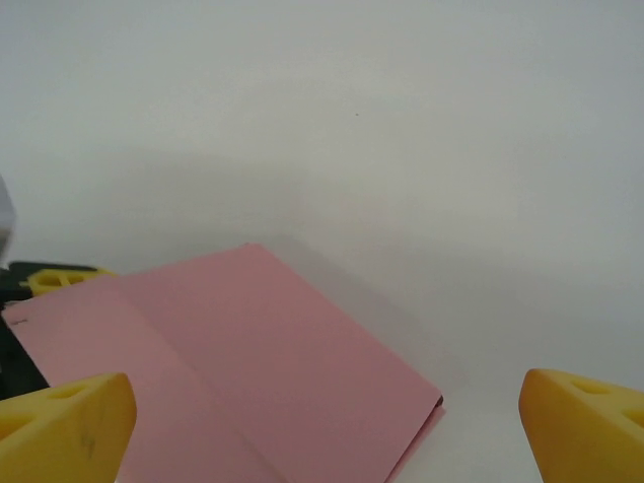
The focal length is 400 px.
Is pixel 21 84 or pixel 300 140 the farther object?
pixel 21 84

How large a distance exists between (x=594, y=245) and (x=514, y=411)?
0.13 m

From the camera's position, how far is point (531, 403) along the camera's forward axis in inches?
3.54

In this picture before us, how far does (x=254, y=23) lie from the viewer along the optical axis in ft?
1.49

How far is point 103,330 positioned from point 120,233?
0.18 m

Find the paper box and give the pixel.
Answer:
(252, 373)

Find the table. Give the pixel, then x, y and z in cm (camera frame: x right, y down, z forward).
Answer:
[404,120], at (7.3, -10.8, 35.3)

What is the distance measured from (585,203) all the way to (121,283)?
0.32m

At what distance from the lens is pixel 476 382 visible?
24.2 cm

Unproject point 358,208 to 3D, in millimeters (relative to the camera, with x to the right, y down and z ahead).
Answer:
(29, -26, 314)

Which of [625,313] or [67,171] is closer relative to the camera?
[625,313]

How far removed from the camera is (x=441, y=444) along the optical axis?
0.23 meters

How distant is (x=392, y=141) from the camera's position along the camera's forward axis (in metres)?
0.34

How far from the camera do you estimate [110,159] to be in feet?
1.23

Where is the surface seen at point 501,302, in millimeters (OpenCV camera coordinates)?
(120, 41, 264)

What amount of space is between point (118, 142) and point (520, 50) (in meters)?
0.40

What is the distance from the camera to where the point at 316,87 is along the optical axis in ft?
1.27

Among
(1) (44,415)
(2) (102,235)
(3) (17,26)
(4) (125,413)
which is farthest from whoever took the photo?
(3) (17,26)

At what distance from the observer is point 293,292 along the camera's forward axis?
0.817 ft
